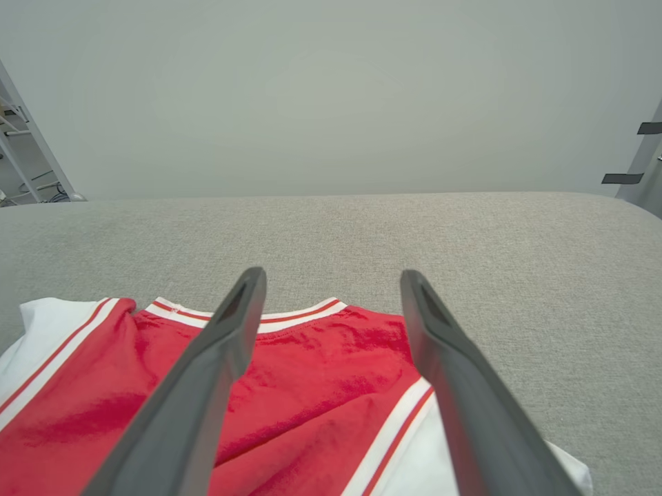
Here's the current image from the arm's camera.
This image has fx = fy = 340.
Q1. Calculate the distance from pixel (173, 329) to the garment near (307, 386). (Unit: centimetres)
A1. The distance is about 12.3 centimetres.

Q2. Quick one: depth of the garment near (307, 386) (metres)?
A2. It's about 0.221 metres away.

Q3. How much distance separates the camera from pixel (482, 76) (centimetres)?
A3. It's about 54.3 centimetres away.

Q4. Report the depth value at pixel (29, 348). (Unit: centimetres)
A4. Looks like 24.1 centimetres.

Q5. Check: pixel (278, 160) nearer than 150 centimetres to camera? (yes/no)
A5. yes

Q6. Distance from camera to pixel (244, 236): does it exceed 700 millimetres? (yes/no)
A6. no

